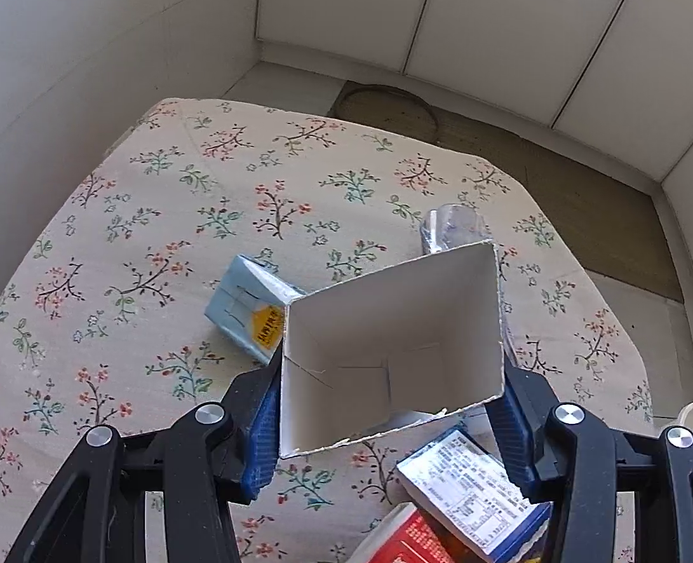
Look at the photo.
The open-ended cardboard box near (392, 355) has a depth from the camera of 11.2 cm.
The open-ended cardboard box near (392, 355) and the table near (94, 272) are 28.3 cm apart.
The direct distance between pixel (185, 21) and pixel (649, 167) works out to 119.3 cm.
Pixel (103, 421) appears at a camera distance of 22.6 cm.
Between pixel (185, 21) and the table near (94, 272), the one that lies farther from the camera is pixel (185, 21).
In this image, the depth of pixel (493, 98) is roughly 83.2 cm.
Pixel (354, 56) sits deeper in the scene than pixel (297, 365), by 74.3 cm.
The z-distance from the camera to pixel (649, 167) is 81.7 cm.
